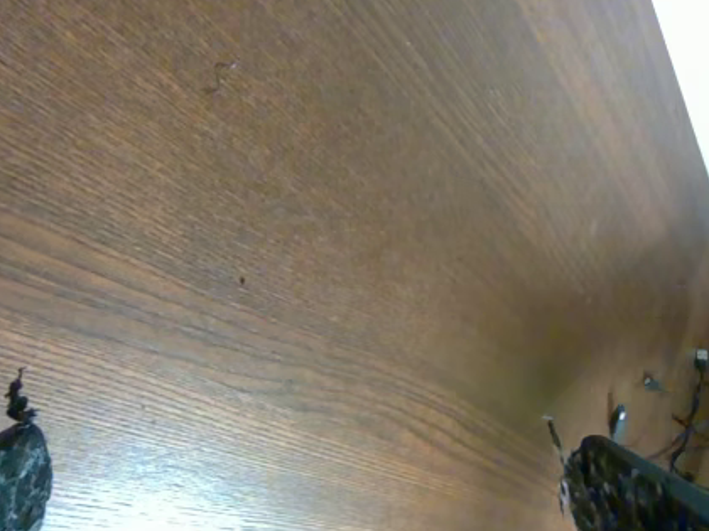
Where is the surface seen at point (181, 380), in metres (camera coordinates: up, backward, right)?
(-0.047, -0.221, -0.071)

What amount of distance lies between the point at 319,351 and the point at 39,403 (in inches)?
5.07

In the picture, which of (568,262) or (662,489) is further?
(568,262)

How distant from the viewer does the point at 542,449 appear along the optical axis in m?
0.48

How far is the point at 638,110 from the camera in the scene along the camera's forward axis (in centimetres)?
50.1

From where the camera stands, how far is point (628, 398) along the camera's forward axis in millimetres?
618

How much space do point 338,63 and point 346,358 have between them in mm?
146

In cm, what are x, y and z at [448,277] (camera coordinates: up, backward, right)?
(-0.7, -34.0, 5.7)

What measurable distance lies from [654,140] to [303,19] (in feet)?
1.43

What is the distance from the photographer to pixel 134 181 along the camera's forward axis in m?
0.19

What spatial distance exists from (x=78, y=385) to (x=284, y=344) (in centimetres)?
9.3

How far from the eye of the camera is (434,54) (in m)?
0.30

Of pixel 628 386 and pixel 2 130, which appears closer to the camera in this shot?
pixel 2 130

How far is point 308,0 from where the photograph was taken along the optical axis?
0.765 ft

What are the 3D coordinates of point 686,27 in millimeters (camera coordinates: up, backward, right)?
(209, -496, 291)

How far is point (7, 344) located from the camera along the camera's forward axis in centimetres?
17.3

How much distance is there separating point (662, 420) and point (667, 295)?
0.609 ft

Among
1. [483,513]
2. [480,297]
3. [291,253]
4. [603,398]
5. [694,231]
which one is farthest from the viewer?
[694,231]

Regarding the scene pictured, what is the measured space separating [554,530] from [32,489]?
1.824ft

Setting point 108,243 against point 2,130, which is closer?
point 2,130

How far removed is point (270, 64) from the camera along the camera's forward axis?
22.6cm

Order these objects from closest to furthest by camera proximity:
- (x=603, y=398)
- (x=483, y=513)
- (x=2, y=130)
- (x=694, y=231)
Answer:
(x=2, y=130) < (x=483, y=513) < (x=603, y=398) < (x=694, y=231)

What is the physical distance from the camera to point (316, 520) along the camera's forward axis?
0.29m
